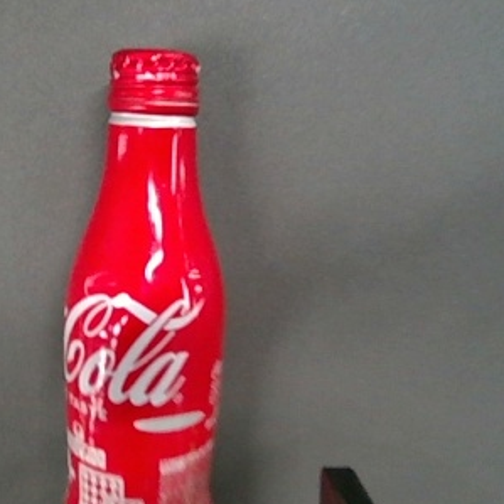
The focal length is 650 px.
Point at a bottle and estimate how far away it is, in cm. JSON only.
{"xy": [145, 285], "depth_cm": 18.8}
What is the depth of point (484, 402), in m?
0.247
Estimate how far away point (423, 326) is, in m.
0.241
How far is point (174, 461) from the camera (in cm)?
19.9
